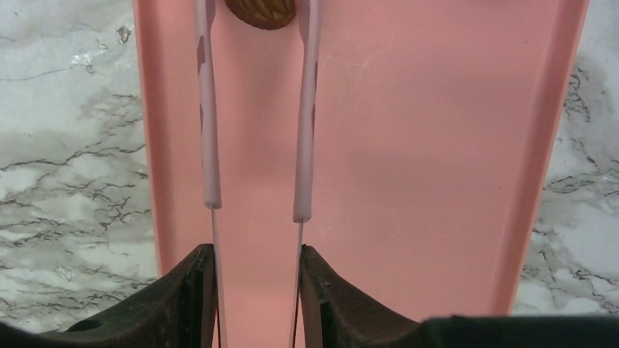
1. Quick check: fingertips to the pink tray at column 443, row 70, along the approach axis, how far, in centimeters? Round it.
10 centimeters.
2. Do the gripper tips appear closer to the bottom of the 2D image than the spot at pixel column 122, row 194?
Yes.
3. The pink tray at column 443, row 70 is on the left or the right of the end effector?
Right.
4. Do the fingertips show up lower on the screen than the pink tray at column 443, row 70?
Yes.
